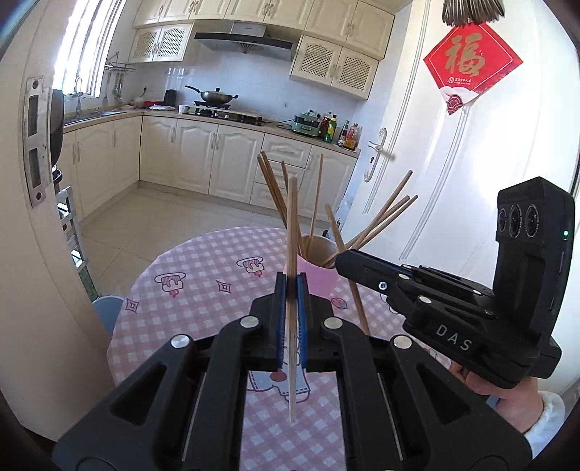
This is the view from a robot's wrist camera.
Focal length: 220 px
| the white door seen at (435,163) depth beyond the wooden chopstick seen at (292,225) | 15.8 in |
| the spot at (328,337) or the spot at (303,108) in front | The spot at (328,337) |
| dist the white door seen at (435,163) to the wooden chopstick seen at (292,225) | 24.2 in |
